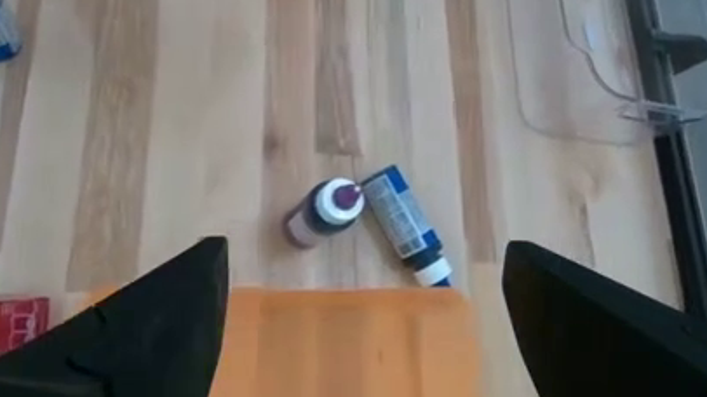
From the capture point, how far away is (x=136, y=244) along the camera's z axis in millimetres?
397

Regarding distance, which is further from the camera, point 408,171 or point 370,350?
point 408,171

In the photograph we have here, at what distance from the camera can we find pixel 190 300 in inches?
3.23

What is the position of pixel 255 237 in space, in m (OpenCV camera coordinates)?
(-0.075, 0.029, 0.427)

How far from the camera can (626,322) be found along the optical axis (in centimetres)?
7.4

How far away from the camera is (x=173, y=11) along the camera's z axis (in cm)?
44.8

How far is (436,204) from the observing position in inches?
19.24

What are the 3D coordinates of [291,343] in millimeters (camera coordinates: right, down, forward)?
(-46, 106, 418)

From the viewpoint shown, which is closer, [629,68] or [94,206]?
[94,206]

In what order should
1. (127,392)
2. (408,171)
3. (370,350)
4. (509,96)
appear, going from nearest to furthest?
(127,392), (370,350), (408,171), (509,96)

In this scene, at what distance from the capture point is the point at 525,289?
100 mm

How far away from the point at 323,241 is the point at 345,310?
6.5cm

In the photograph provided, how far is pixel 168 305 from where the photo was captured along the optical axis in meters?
0.08

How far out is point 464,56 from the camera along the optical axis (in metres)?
0.54

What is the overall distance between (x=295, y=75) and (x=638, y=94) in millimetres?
370

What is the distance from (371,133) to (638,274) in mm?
284

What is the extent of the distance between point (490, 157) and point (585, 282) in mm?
445

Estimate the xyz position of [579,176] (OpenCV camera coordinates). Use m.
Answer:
(0.213, -0.021, 0.549)

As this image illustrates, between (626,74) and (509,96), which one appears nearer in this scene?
(509,96)

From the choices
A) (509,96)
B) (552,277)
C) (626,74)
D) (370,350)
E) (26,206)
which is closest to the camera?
(552,277)

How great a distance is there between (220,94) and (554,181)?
0.32 meters

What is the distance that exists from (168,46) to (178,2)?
4.2 cm

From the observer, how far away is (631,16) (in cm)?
62.6
